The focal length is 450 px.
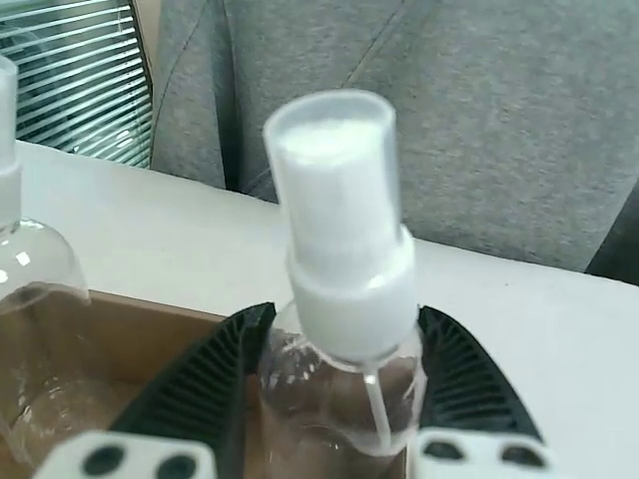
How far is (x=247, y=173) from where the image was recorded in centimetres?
38.0

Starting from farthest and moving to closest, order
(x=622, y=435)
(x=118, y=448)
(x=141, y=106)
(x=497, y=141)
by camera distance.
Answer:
(x=141, y=106) > (x=497, y=141) > (x=622, y=435) > (x=118, y=448)

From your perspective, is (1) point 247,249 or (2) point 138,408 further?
(1) point 247,249

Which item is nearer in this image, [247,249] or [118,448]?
[118,448]

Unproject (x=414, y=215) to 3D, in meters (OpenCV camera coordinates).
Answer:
(0.064, -0.018, 0.333)

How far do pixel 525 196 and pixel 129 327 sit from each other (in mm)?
259

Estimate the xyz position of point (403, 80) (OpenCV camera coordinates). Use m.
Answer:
(0.048, -0.103, 0.291)

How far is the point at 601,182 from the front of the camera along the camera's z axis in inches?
11.81

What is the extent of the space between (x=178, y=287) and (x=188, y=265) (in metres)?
0.020

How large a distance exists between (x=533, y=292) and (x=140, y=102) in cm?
107.1

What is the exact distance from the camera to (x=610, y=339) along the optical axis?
0.267 meters

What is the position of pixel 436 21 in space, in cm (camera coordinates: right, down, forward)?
(6.5, -13.0, 27.0)

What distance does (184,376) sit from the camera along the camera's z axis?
9.4cm

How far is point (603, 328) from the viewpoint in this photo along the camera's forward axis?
27.4 cm

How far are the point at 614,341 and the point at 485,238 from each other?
104 millimetres

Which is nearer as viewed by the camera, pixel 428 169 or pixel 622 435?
pixel 622 435

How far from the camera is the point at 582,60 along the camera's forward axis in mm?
262

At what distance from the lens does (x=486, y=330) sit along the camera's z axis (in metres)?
0.264

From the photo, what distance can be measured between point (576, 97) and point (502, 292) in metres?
0.128

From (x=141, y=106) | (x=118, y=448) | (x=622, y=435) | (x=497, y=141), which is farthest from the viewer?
(x=141, y=106)

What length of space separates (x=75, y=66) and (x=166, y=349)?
0.959 metres

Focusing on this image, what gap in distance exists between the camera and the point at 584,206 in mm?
308

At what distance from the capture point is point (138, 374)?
19.3cm
